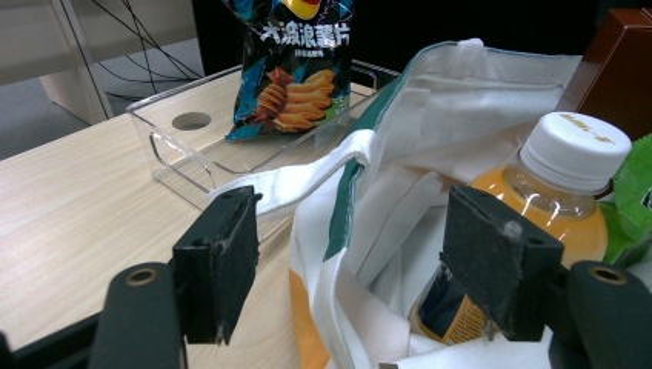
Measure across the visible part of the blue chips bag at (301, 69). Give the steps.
Actual span ≈ 11.6 cm
Endpoints: (242, 69), (349, 69)
Span in pixels = 349 − 242 = 107 px
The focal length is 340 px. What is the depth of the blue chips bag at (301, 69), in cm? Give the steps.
Distance from the camera = focal length × actual span ÷ span in pixels = 340 × 11.6 ÷ 107 = 36.9 cm
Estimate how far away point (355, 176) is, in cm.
13.8
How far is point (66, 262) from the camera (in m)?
0.26
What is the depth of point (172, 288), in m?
0.06
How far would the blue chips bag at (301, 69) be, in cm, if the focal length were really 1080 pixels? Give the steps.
Distance from the camera = focal length × actual span ÷ span in pixels = 1080 × 11.6 ÷ 107 = 117.1 cm
